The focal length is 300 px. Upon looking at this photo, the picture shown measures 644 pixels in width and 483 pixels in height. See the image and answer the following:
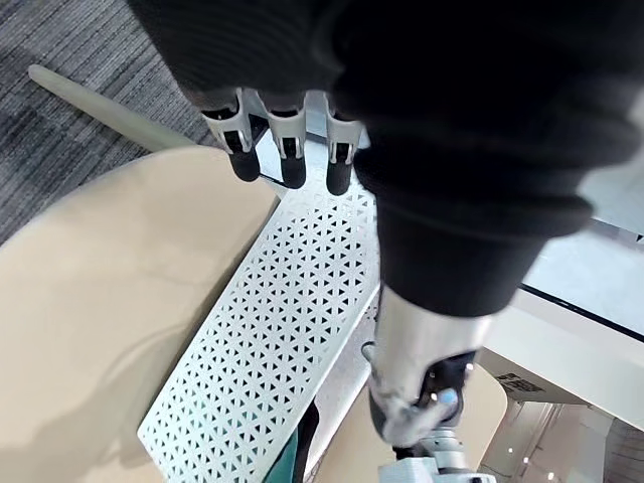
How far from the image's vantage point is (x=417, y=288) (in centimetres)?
7.9

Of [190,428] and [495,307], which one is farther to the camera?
[190,428]

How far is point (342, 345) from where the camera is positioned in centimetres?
26.0

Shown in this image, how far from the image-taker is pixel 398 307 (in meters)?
0.087

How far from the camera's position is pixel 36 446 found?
0.678 feet

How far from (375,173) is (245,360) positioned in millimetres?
266

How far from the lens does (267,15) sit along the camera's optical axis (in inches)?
1.92

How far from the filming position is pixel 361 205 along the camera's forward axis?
0.956ft

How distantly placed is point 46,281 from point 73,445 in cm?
14.8

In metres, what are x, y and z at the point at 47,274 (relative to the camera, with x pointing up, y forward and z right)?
(-0.015, 0.175, -0.164)

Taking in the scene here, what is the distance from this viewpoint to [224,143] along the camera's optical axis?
0.460 ft

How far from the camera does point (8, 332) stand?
17.0 cm

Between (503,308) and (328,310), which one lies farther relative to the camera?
(328,310)

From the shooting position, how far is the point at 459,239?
0.065m

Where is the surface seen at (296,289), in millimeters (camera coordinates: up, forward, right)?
(-38, 289, -33)

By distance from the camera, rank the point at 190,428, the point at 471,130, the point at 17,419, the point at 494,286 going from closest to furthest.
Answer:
the point at 471,130, the point at 494,286, the point at 17,419, the point at 190,428

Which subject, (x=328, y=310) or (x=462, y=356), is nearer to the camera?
(x=462, y=356)

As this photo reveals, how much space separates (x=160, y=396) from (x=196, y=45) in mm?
334

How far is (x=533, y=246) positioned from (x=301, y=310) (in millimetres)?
232

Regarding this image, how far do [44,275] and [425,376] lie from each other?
0.211 metres

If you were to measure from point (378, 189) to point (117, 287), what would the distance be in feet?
0.712

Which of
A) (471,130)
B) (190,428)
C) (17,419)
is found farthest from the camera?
(190,428)

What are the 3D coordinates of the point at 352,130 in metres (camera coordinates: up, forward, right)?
(0.054, 0.136, 0.010)
